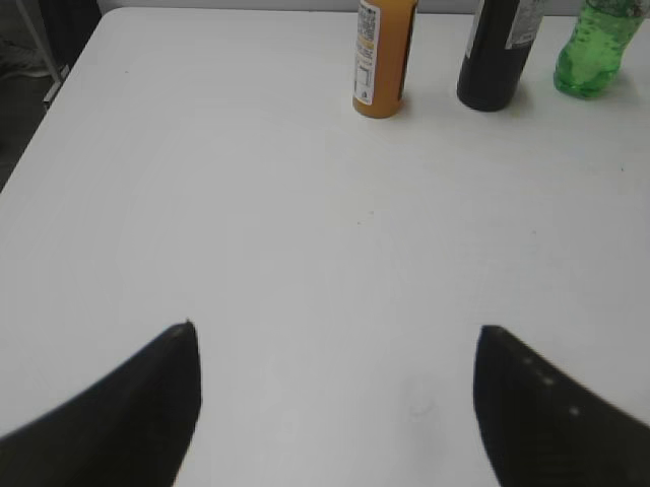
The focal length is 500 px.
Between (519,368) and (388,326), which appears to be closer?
(519,368)

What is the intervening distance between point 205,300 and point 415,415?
0.16 m

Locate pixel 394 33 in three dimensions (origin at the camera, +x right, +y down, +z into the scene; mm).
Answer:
(55, -162, 414)

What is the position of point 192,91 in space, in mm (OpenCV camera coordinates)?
(-136, -138, 502)

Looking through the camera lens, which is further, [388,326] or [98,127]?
[98,127]

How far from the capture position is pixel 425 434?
29.4cm

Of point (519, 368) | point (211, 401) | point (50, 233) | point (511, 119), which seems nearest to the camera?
point (519, 368)

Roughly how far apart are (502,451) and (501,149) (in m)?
0.39

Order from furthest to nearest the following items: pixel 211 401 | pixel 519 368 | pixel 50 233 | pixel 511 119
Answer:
pixel 511 119 → pixel 50 233 → pixel 211 401 → pixel 519 368

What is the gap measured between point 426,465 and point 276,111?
1.109ft

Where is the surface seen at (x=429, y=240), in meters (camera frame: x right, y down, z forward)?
(0.079, 0.009, 0.388)

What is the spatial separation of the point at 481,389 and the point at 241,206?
314 mm

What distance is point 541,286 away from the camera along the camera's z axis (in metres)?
0.36

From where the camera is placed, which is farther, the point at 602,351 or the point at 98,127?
the point at 98,127

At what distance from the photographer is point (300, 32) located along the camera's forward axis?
0.58 metres

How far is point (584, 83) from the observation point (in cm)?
49.5

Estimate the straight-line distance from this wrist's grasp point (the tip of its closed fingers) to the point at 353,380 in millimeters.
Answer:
204

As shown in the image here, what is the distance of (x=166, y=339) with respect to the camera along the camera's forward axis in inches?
4.23

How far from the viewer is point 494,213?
40.7 cm

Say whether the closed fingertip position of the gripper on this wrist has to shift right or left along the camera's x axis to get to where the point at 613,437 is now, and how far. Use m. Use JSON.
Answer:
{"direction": "right", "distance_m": 0.040}

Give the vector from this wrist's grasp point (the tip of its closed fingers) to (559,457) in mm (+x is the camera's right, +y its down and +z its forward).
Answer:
(35, 4, -40)

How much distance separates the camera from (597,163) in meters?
0.45

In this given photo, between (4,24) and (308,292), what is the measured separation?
7.599 ft

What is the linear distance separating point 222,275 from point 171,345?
0.26m

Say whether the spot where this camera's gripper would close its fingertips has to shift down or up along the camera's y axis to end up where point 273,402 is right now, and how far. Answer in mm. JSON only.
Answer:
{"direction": "down", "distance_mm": 73}

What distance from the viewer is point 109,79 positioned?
51.1 cm

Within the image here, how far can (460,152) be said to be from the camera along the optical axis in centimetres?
45.5
